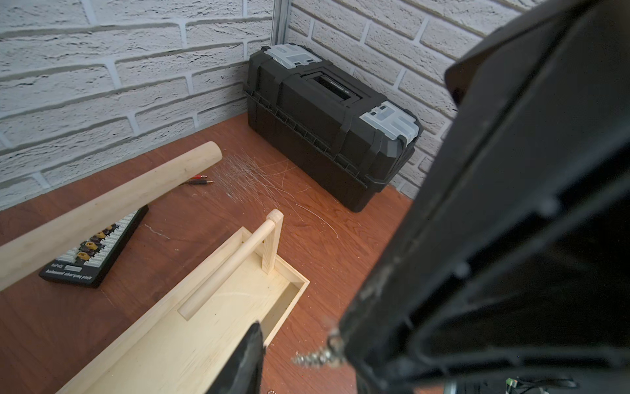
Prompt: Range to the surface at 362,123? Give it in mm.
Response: ~423 mm

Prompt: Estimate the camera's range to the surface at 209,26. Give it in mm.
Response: ~492 mm

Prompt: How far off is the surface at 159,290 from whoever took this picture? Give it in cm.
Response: ~33.8 cm

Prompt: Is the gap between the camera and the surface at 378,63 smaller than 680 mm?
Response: Yes

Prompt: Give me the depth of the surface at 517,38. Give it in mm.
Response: ~56 mm

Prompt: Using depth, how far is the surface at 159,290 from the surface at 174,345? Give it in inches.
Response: ~3.2 in

